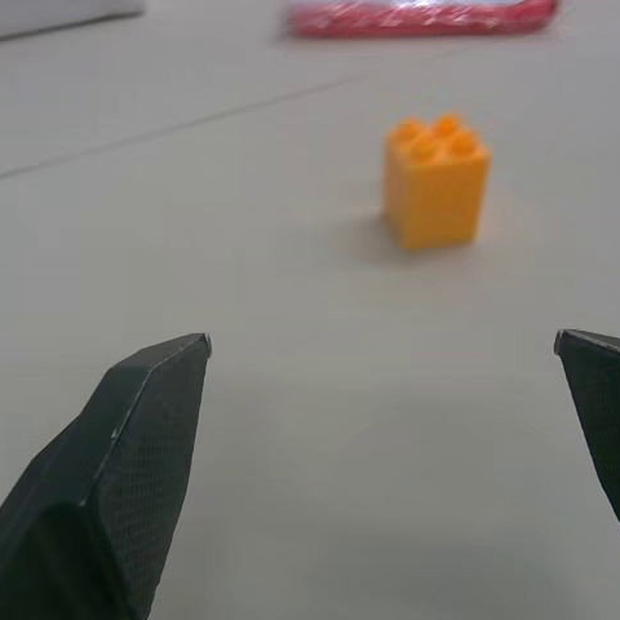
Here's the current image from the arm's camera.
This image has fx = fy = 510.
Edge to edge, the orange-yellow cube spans 3.8 cm.
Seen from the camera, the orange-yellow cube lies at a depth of 17.2 cm.
